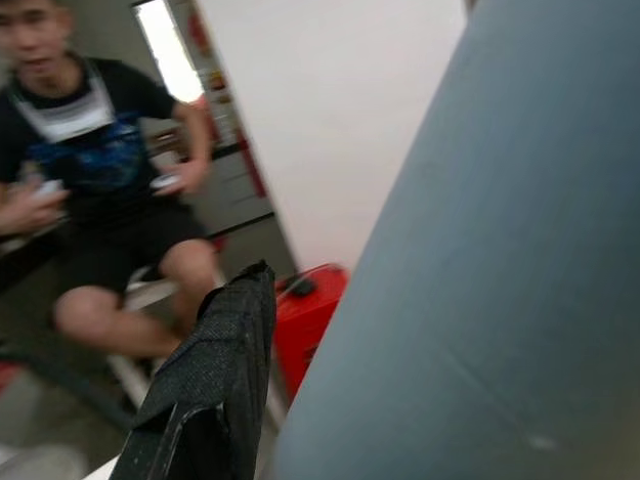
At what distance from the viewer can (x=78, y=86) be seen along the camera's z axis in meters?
0.97

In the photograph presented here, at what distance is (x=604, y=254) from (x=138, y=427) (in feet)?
0.21

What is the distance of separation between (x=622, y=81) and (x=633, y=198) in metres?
0.01

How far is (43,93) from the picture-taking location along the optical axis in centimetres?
94.8

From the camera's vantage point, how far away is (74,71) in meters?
0.96

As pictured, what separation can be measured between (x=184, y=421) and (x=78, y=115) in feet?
3.73

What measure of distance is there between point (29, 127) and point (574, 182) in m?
1.20

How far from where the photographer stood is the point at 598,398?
53 mm

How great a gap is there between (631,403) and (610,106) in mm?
39

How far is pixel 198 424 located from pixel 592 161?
6.0 centimetres

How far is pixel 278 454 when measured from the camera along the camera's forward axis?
0.07 metres

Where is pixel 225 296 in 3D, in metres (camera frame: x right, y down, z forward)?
(-0.020, 0.012, 0.085)

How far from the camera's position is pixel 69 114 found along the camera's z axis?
98.0 centimetres

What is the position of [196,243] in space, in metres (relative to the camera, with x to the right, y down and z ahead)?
(-0.336, 0.008, 1.108)

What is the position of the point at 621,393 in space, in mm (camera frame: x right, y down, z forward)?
(39, 20, 53)

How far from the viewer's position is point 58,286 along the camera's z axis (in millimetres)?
1012

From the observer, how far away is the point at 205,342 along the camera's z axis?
7.3 cm

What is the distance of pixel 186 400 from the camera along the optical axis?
2.41 inches
